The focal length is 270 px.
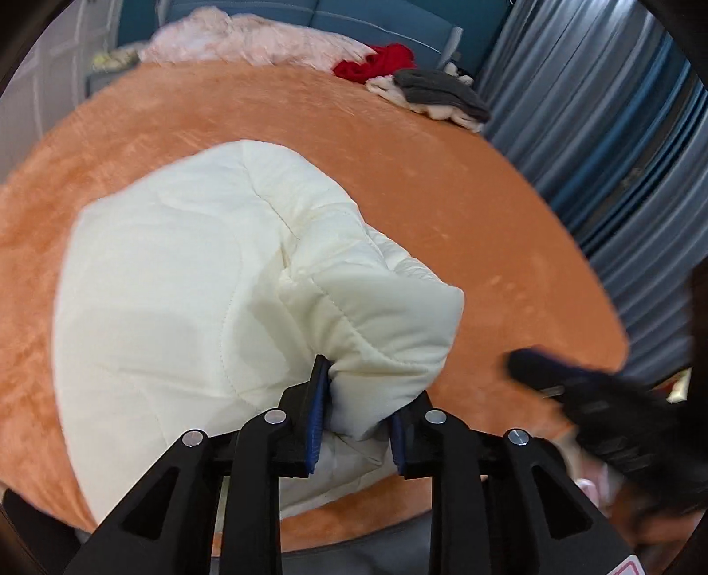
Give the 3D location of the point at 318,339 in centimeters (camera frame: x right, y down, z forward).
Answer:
(-1.5, 2.2, 11.2)

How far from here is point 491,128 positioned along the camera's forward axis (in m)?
1.514

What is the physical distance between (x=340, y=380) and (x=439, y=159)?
27.06 inches

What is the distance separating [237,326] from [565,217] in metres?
1.604

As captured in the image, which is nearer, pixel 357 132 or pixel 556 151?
pixel 357 132

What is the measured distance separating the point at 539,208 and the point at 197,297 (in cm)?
99.5

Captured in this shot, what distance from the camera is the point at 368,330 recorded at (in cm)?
9.5

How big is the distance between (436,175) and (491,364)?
17.02 inches

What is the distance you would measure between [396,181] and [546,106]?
1.506 metres

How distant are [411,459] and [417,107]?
1.145m

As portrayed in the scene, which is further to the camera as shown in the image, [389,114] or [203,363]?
[389,114]

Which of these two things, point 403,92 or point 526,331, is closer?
point 526,331

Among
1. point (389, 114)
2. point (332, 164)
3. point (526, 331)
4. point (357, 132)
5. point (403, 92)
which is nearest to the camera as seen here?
point (526, 331)

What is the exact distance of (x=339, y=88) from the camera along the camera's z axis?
810mm

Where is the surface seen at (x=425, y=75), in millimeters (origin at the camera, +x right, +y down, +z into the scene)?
(280, -843, 823)

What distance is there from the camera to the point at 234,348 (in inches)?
5.10

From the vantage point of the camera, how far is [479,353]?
29.5 centimetres

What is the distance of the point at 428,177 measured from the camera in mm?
535

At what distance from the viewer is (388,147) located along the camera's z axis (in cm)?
56.5

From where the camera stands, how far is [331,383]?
0.339 ft

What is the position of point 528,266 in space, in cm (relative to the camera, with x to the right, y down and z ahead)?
(34.4, -4.5, 46.8)

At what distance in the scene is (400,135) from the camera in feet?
2.138

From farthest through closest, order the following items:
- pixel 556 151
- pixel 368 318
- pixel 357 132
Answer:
pixel 556 151
pixel 357 132
pixel 368 318
